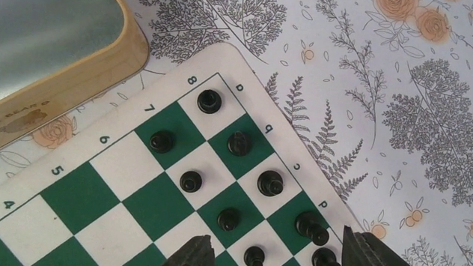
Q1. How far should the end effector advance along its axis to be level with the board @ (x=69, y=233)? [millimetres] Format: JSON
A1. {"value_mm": 96}

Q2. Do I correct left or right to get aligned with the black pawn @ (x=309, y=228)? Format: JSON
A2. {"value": "right"}

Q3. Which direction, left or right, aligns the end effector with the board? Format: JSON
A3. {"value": "left"}

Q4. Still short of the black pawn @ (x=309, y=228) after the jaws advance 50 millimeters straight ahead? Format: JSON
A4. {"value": true}

